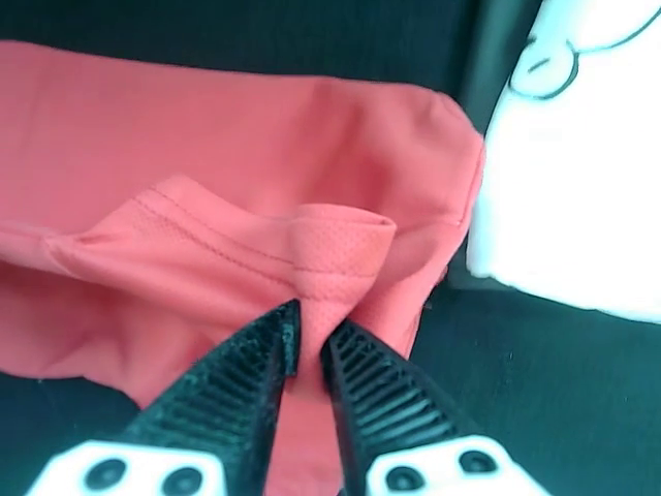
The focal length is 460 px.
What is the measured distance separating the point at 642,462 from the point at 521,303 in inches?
5.03

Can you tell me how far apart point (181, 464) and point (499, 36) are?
210mm

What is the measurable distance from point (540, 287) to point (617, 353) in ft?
0.338

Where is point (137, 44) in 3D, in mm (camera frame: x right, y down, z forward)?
(-97, -96, 221)

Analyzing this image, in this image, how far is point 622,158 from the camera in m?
0.183

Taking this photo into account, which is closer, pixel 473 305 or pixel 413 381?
pixel 413 381

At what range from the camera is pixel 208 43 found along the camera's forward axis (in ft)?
0.728

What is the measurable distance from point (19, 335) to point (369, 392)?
203 mm

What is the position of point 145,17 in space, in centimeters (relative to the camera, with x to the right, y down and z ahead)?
(-9.3, -10.9, 22.0)

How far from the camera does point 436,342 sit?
0.258 meters

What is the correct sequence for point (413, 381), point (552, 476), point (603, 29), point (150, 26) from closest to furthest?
point (413, 381)
point (603, 29)
point (150, 26)
point (552, 476)

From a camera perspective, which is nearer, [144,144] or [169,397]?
[169,397]

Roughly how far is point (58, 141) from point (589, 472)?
0.336 m

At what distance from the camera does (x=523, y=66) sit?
0.627 ft

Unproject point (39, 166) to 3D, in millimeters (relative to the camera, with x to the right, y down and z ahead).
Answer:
(-137, -37, 212)

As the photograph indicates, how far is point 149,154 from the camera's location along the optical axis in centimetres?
21.1

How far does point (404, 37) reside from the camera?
0.223 m

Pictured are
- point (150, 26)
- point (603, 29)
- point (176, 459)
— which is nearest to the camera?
point (176, 459)

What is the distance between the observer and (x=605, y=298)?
0.195m

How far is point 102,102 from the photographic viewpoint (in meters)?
0.214

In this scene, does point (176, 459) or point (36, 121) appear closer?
point (176, 459)

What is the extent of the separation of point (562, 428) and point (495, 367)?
0.056 m

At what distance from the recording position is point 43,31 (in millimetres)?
221
